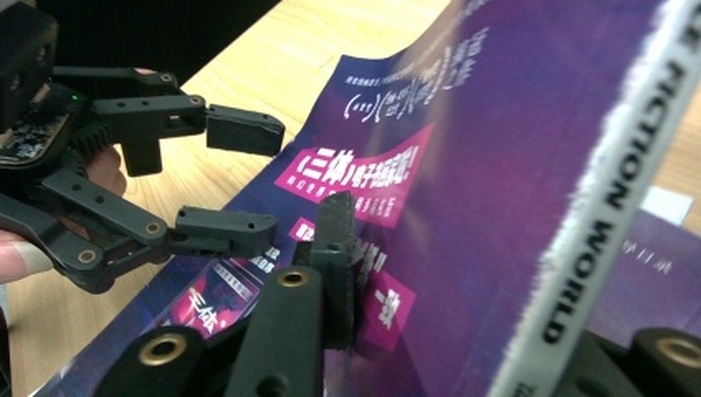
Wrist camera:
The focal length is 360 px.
Q: The point at (65,181) from the point at (228,129), distance?
A. 7 cm B. 3 cm C. 12 cm D. 4 cm
A: A
Q: Camera-to-point at (295,296) range?
A. 7 cm B. 4 cm
A: A
Q: How far away from the viewer does the point at (604,215) sit? Answer in cm. Roughly is fine.
A: 4 cm.
